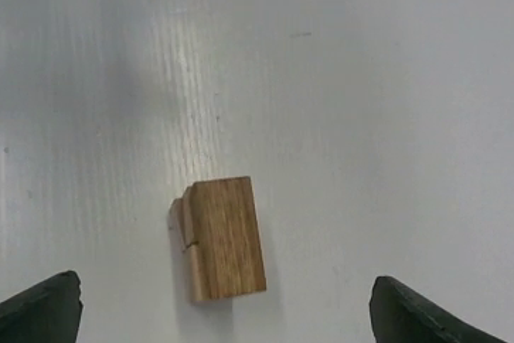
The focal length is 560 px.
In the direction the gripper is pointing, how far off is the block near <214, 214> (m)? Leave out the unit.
0.096

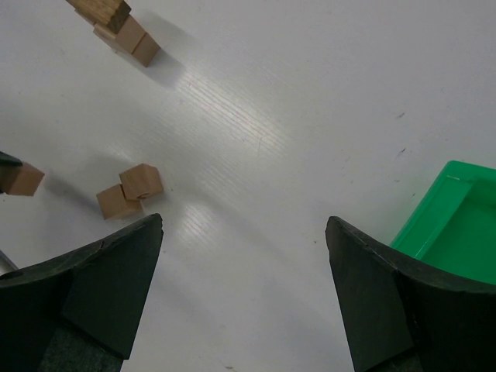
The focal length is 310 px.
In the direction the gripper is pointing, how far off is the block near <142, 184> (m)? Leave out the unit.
0.119

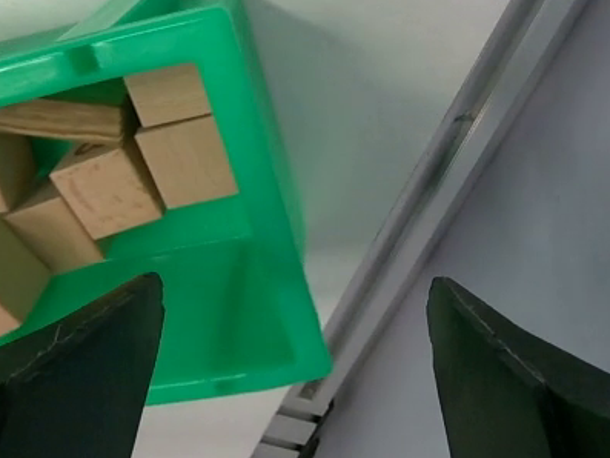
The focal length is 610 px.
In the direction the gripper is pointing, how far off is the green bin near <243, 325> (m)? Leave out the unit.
0.024

